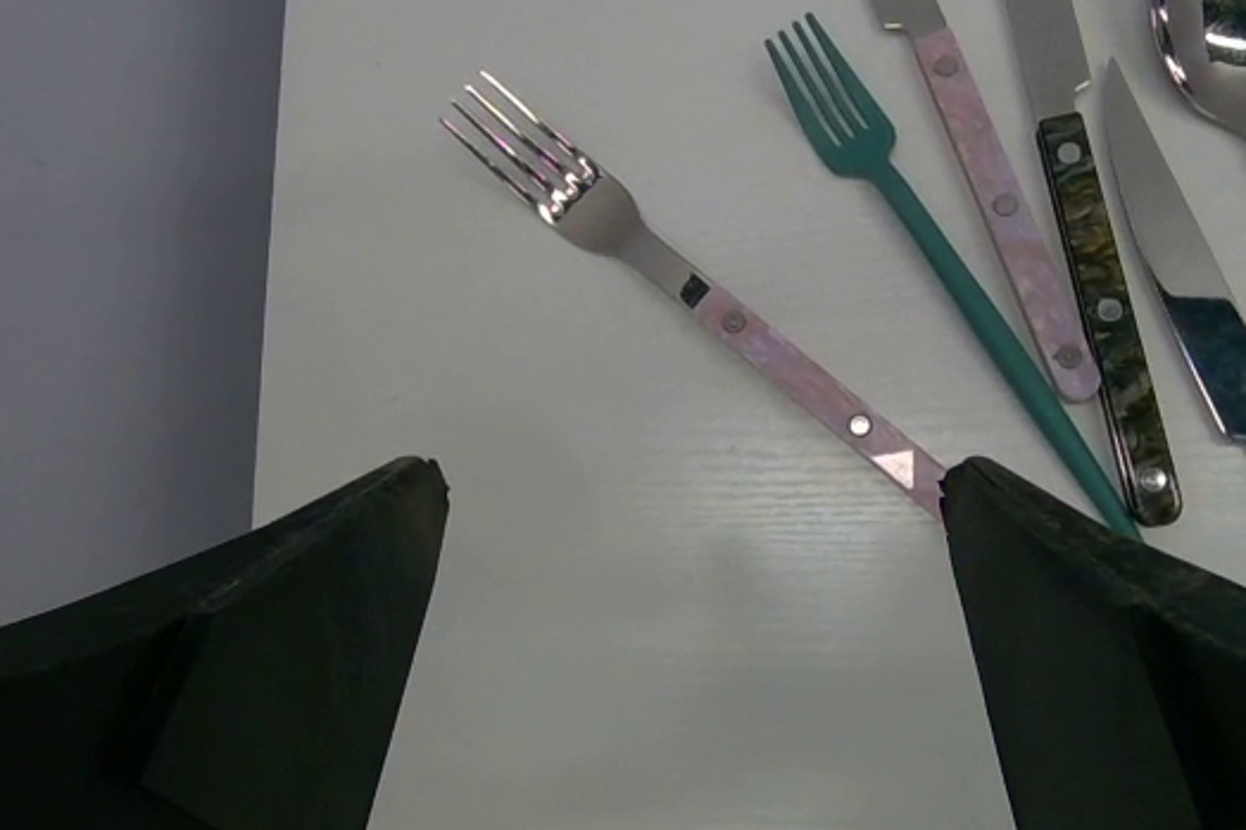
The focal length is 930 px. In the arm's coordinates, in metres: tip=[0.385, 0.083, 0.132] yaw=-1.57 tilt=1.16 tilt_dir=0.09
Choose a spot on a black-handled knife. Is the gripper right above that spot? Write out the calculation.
Black-handled knife: pixel (1042, 17)
Spot straight below the gripper: (795, 530)
Gap right in the image: about 0.078 m
Gap up in the image: about 0.145 m
Image right, in the arm's axes = (cos(yaw), sin(yaw)) = (cos(-1.57), sin(-1.57)) = (0.001, -1.000)
Image up, in the arm's axes = (-sin(yaw), cos(yaw)) = (1.000, 0.001)
Move = gap right * image right + gap up * image up = 0.078 * (0.001, -1.000) + 0.145 * (1.000, 0.001) = (0.145, -0.078) m
New position = tip + move = (0.385, 0.083) + (0.145, -0.078) = (0.530, 0.005) m
Distance to move = sqrt(0.145^2 + (-0.078)^2) = 0.165 m
Lined up (within 0.02 m)? 0.165 >= 0.02, so no
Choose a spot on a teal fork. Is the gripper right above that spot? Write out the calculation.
Teal fork: pixel (842, 120)
Spot straight below the gripper: (795, 530)
Gap right in the image: about 0.018 m
Gap up in the image: about 0.119 m
Image right, in the arm's axes = (cos(yaw), sin(yaw)) = (cos(-1.57), sin(-1.57)) = (0.001, -1.000)
Image up, in the arm's axes = (-sin(yaw), cos(yaw)) = (1.000, 0.001)
Move = gap right * image right + gap up * image up = 0.018 * (0.001, -1.000) + 0.119 * (1.000, 0.001) = (0.119, -0.018) m
New position = tip + move = (0.385, 0.083) + (0.119, -0.018) = (0.504, 0.065) m
Distance to move = sqrt(0.119^2 + (-0.018)^2) = 0.120 m
Lined up (within 0.02 m)? 0.120 >= 0.02, so no
